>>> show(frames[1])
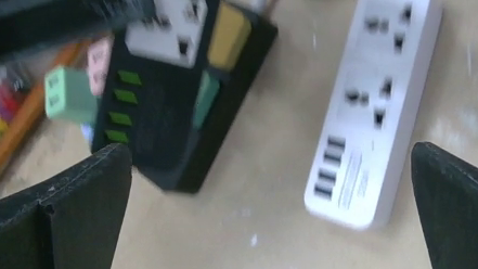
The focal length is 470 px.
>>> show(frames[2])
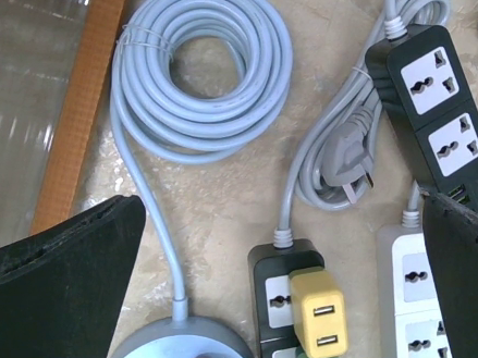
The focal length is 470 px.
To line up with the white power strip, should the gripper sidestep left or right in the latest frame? right
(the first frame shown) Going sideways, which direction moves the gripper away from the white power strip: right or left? left
